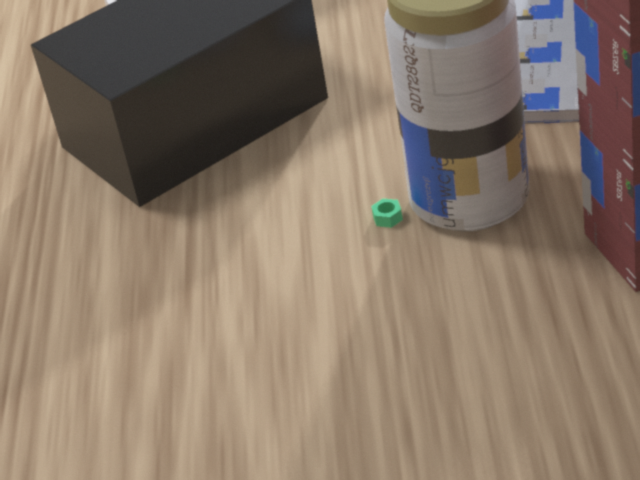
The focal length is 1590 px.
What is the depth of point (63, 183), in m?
1.00
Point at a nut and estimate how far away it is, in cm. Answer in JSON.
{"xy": [387, 213], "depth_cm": 91.9}
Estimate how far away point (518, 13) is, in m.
1.06
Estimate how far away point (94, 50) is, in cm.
96.4
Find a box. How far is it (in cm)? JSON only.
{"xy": [177, 84], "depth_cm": 94.6}
